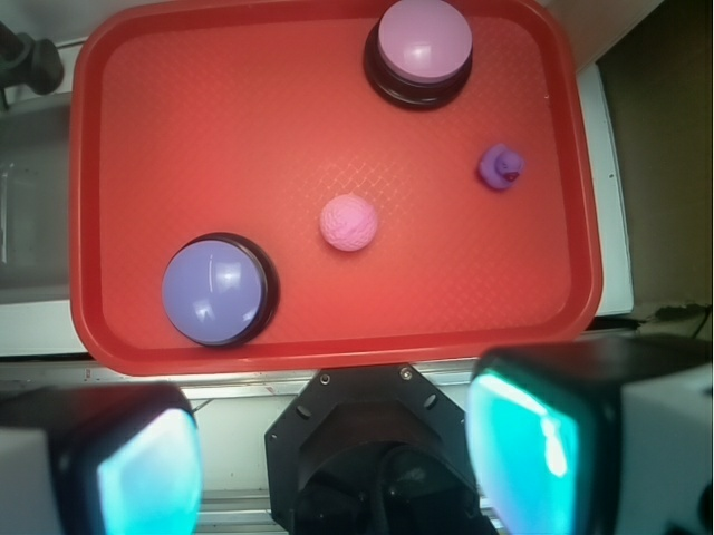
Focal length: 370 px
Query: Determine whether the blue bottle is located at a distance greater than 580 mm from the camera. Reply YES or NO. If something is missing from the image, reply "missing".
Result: missing
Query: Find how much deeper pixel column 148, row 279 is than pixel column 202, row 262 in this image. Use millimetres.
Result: About 40 mm.
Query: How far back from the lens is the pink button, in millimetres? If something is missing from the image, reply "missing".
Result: About 259 mm.
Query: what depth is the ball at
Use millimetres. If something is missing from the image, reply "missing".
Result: About 262 mm.
